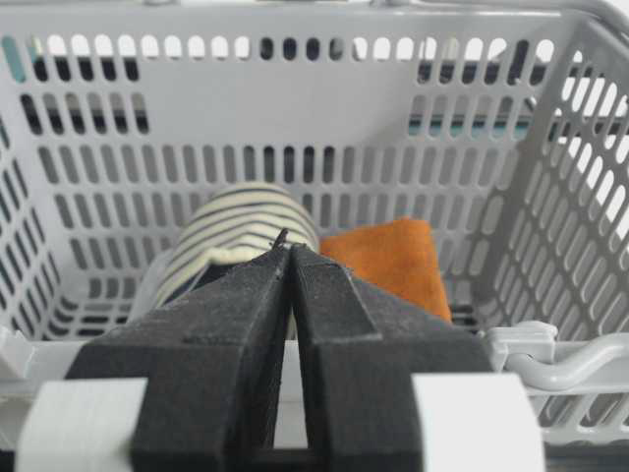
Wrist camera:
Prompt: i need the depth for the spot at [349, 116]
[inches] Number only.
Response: 15.4

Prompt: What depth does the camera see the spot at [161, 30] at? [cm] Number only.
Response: 34.5

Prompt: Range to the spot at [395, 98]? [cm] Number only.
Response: 38.4

